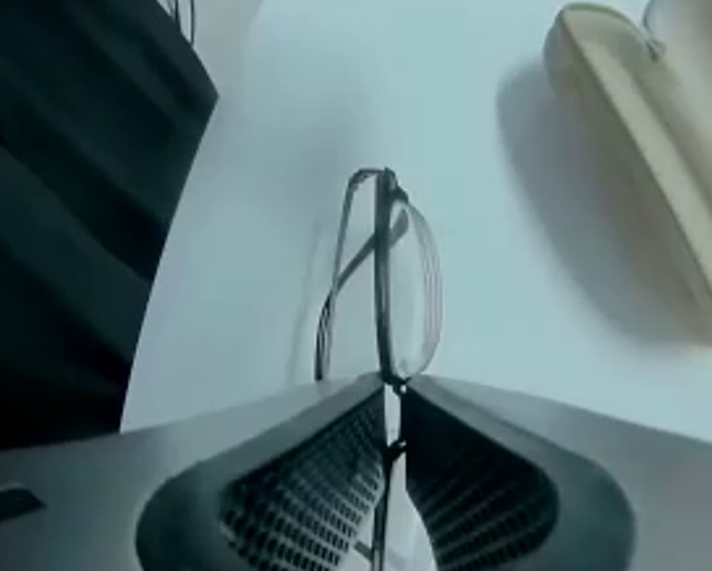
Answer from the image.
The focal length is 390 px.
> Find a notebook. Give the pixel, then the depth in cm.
can't see any notebook
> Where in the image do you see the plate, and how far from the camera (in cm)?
no plate in this image
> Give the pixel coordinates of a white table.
(333, 69)
